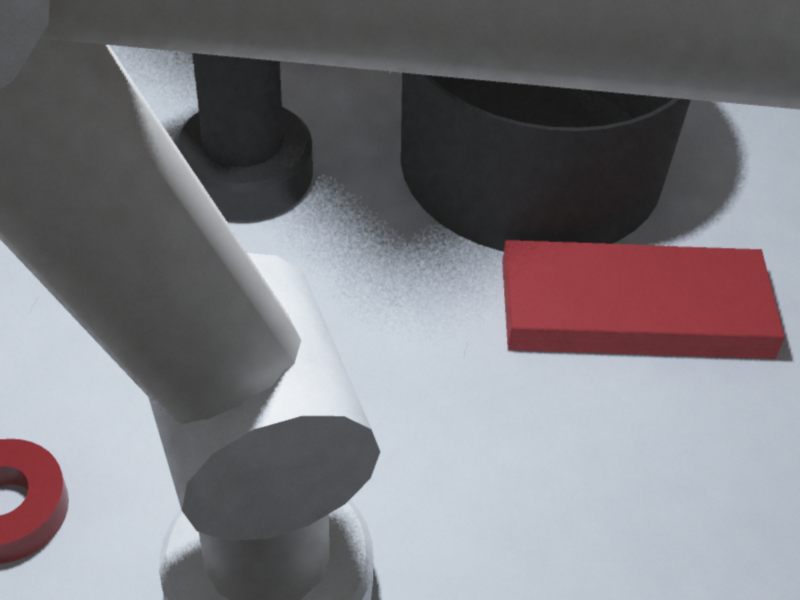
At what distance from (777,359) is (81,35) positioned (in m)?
0.561

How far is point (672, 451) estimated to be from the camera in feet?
2.347

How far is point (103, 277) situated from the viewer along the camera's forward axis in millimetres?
391

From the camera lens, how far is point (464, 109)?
744 millimetres

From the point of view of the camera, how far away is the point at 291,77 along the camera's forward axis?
3.069ft

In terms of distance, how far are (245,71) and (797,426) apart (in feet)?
1.336

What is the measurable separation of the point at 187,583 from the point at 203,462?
0.169m

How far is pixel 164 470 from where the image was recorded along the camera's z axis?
0.693 meters

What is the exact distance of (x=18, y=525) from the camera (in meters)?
0.644

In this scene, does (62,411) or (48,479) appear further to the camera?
(62,411)

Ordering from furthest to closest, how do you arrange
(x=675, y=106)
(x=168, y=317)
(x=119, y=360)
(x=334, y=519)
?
(x=675, y=106)
(x=334, y=519)
(x=119, y=360)
(x=168, y=317)

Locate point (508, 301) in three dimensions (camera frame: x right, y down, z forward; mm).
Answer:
(69, 1, 765)

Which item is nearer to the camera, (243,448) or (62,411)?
(243,448)

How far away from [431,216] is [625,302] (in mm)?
156

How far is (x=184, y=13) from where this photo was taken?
0.318 meters

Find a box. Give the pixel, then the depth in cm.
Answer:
(639,300), 76.4 cm

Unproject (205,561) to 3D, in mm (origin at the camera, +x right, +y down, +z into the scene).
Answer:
(-98, 131, 600)

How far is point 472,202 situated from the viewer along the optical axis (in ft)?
2.616
